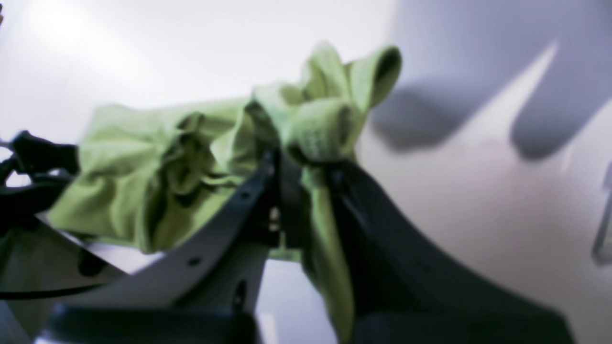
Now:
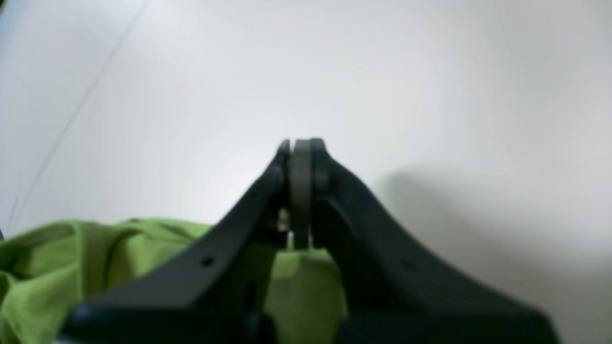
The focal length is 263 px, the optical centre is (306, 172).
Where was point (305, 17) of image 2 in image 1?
out of view
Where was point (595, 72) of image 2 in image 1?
out of view
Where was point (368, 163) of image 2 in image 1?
[237, 24]
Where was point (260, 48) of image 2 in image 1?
out of view
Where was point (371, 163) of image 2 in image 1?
[238, 23]
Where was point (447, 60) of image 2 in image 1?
out of view
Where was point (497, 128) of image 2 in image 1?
out of view
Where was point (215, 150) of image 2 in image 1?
[150, 59]
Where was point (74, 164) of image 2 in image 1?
[58, 114]
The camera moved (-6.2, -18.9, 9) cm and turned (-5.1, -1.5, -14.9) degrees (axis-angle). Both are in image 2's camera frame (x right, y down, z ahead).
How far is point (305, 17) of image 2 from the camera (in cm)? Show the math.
Match in image 1: out of view, so can't triangulate
Depth by eye ≈ 21.1 cm
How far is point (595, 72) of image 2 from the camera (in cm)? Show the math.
Match in image 1: out of view, so can't triangulate
Depth by eye ≈ 14.6 cm
